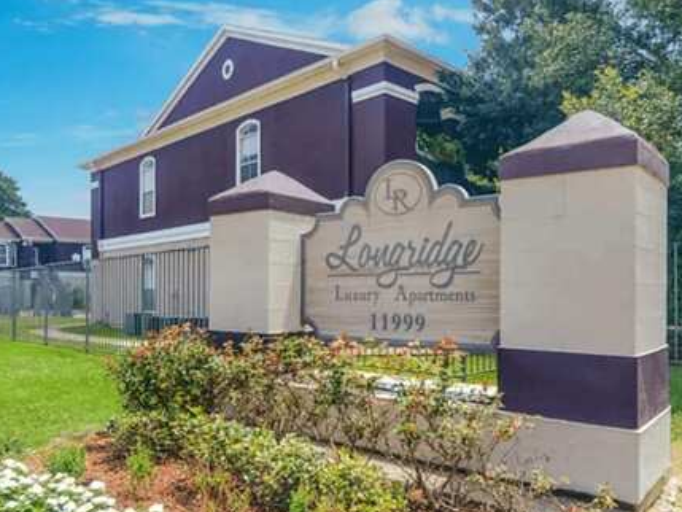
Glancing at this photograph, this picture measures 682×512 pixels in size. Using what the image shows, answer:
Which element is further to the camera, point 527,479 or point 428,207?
point 428,207

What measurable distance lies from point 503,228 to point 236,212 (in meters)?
3.11

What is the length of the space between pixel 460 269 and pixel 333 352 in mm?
1235

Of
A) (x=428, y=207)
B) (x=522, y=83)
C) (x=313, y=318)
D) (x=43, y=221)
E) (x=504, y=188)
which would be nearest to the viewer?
(x=504, y=188)

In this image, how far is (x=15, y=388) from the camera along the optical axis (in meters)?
8.16

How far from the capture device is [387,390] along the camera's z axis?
13.4ft

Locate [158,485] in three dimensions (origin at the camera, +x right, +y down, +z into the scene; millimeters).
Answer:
(-1269, 1616, 4094)

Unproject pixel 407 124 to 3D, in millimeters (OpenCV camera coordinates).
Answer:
(1523, -2927, 12770)

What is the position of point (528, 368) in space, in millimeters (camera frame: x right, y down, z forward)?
(1261, 752, 3684)

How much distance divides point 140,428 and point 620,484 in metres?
3.68

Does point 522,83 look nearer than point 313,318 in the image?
No

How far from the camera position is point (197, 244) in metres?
17.3

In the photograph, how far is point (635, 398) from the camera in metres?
3.23

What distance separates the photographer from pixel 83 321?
47.7 feet

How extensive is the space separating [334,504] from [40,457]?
3.09 metres

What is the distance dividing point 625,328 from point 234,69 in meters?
15.5

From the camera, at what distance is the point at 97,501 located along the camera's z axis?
3.28 metres

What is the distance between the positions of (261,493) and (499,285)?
2185mm

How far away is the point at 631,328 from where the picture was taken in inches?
128

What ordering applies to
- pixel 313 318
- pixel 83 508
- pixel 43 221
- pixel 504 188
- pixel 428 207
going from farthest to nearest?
pixel 43 221
pixel 313 318
pixel 428 207
pixel 504 188
pixel 83 508

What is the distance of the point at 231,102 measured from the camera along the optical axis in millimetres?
15925

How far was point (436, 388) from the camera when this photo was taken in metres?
3.40

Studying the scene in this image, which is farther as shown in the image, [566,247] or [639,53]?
[639,53]
